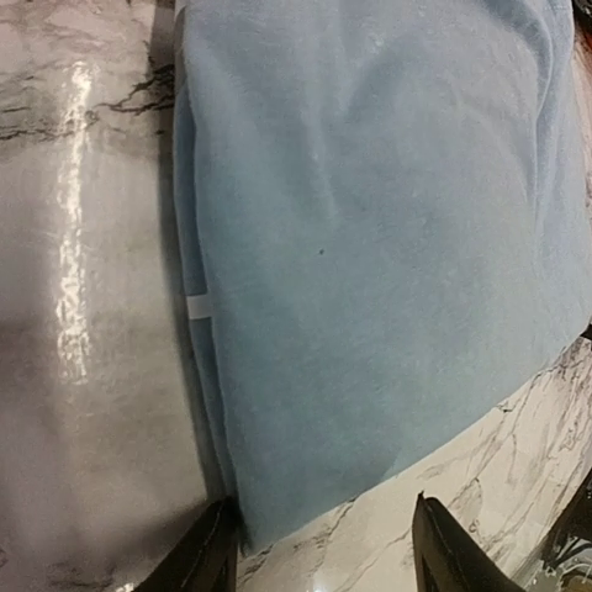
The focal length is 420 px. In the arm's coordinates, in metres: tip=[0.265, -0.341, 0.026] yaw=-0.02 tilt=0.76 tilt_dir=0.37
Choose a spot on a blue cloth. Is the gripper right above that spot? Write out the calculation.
Blue cloth: at (385, 231)
Going straight down, the gripper lands at: (302, 505)
Offset right in the picture ≈ 0.032 m
Offset up in the picture ≈ 0.069 m
Picture right, in the arm's axes = (cos(yaw), sin(yaw)) = (cos(-0.02), sin(-0.02)) = (1.000, -0.020)
Picture up, in the arm's axes = (-sin(yaw), cos(yaw)) = (0.020, 1.000)
Move = offset right × picture right + offset up × picture up = 0.032 × (1.000, -0.020) + 0.069 × (0.020, 1.000) = (0.033, 0.068) m
Goal = tip + move = (0.265, -0.341) + (0.033, 0.068) = (0.298, -0.273) m
Length of the move = √(0.033² + 0.068²) = 0.076 m
Lined up (within 0.02 m)? 0.076 ≥ 0.02, so no
